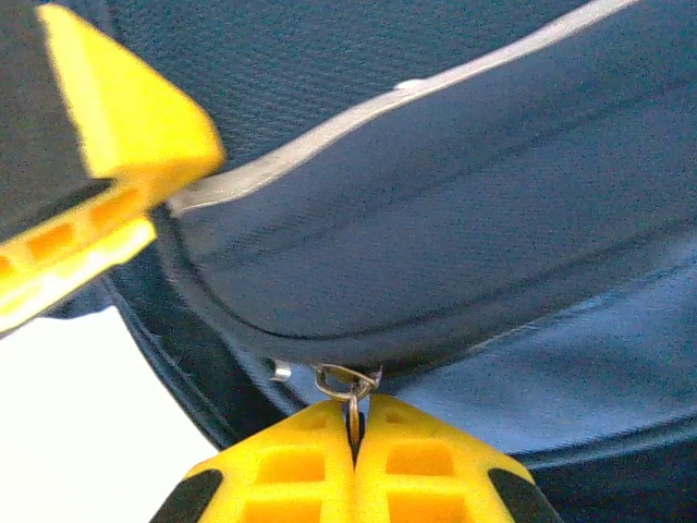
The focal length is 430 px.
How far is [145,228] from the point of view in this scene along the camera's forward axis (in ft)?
0.326

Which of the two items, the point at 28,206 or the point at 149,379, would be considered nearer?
the point at 28,206

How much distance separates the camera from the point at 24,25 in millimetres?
73

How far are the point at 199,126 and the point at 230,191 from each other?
0.056 feet

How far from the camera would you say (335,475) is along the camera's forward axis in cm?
6.3

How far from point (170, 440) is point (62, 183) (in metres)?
0.157

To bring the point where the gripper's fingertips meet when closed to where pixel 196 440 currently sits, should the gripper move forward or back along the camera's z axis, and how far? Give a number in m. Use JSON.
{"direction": "forward", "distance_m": 0.094}

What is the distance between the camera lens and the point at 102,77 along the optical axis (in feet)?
0.253

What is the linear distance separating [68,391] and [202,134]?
17.1 centimetres

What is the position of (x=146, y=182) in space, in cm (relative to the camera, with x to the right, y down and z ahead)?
(-3.9, -1.5, 8.1)

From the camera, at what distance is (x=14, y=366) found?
0.207 metres

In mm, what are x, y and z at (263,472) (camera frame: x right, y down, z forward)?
(-14, 34, 68)

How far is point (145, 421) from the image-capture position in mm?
192

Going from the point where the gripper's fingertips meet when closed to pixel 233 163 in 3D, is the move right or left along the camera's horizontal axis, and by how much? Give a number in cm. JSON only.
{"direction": "left", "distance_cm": 2.8}

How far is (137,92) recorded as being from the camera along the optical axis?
8.4 cm

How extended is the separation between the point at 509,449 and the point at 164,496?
15.4 cm

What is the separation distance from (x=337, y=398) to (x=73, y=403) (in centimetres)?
17.3

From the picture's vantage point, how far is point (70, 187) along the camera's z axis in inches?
2.66

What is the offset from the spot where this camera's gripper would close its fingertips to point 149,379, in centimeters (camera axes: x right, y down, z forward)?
(-9.3, 1.9, 10.0)

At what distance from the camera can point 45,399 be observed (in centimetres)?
20.2

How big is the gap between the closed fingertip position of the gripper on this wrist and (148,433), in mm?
141

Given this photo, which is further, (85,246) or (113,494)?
(113,494)

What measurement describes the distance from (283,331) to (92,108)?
55mm

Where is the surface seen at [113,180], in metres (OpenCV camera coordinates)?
(-0.041, -0.014, 0.072)
